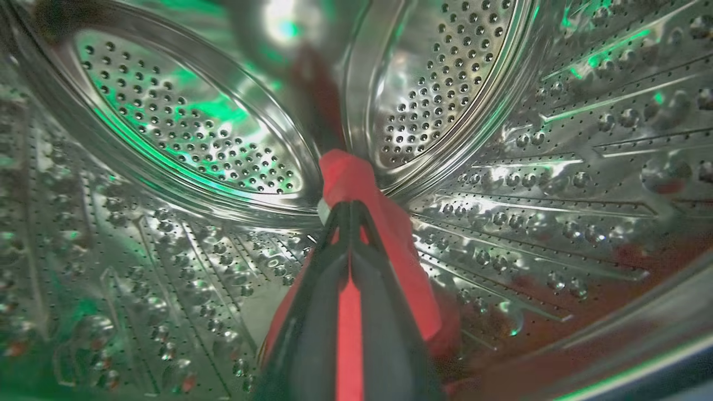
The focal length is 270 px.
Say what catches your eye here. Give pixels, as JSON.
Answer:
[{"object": "perforated steel drum", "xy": [184, 128]}, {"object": "red garment", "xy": [356, 178]}]

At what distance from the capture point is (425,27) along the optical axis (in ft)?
0.956
